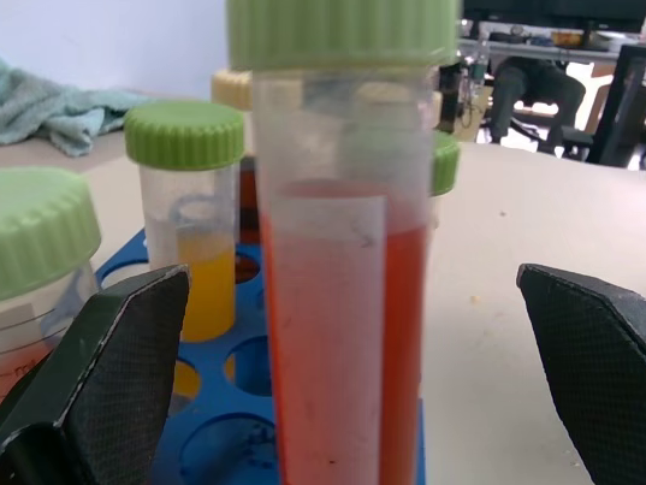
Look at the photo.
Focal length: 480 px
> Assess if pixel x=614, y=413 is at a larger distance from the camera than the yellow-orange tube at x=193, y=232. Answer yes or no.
No.
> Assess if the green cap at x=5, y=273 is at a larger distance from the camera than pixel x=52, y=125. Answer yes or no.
No.
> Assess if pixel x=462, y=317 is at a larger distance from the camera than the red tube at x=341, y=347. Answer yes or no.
Yes.
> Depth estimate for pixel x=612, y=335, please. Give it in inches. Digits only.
2.8
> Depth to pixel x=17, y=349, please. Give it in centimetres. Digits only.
7.7
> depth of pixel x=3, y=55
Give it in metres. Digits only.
0.517
